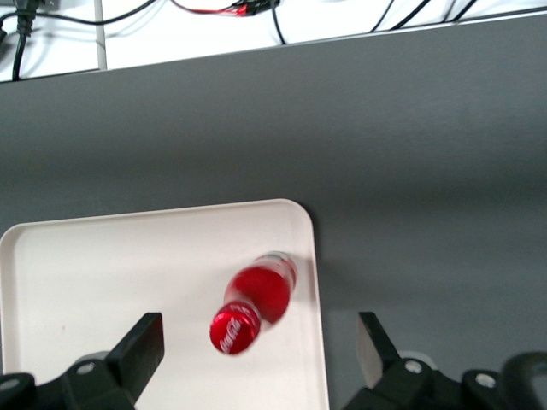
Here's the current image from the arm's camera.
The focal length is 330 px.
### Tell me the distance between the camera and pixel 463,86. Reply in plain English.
The camera depth at pixel 463,86 is 357 mm.

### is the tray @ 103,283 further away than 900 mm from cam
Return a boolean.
False

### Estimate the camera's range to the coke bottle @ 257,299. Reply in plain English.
Relative to the camera, the coke bottle @ 257,299 sits at a depth of 225 mm.

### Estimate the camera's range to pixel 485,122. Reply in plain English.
Pixel 485,122 sits 354 mm from the camera.

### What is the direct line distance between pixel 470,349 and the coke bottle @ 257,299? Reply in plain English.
The estimated distance from the coke bottle @ 257,299 to pixel 470,349 is 266 mm.

